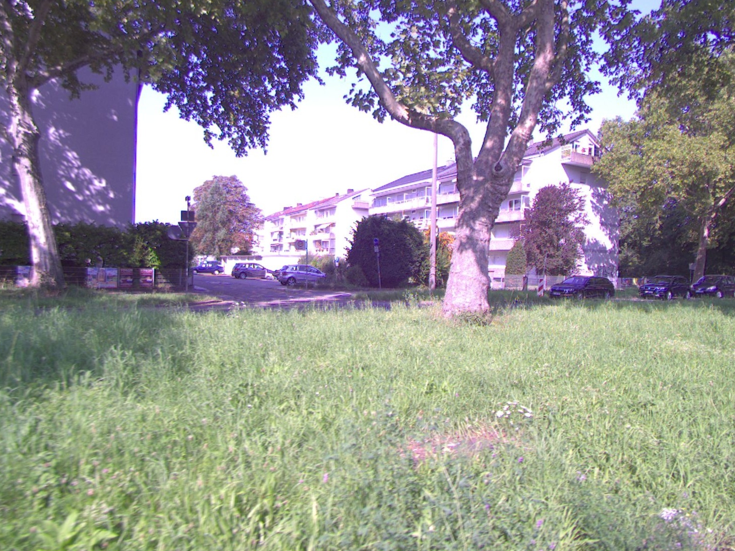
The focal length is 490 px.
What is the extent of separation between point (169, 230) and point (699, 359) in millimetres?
20153

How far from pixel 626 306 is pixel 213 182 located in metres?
64.1

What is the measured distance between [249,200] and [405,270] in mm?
50074

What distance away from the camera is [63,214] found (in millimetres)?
25261

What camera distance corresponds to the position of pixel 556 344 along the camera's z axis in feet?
21.7

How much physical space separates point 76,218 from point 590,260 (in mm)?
47355

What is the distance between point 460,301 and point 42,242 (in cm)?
1518

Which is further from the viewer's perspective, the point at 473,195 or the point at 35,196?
the point at 35,196

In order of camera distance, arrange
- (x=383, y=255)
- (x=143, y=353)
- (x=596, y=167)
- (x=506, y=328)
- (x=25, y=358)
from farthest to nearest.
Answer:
(x=596, y=167), (x=383, y=255), (x=506, y=328), (x=143, y=353), (x=25, y=358)

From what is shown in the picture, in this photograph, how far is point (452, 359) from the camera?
5.59 metres

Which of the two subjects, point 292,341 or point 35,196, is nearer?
point 292,341

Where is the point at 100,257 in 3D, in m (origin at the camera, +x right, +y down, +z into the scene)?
(-12.16, -0.79, 22.19)

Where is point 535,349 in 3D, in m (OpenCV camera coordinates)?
(1.90, 0.80, 5.61)

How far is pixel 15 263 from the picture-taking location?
20296mm

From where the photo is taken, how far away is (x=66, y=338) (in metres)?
4.45

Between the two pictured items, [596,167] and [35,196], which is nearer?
[35,196]

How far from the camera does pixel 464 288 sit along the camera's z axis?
30.9ft

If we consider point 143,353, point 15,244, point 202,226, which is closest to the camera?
point 143,353

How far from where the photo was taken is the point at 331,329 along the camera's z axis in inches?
285

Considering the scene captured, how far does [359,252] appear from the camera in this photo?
101ft

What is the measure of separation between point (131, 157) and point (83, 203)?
351 centimetres

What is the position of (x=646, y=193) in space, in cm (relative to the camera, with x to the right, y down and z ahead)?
(2456, -690, 4390)

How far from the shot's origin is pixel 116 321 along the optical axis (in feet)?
20.5
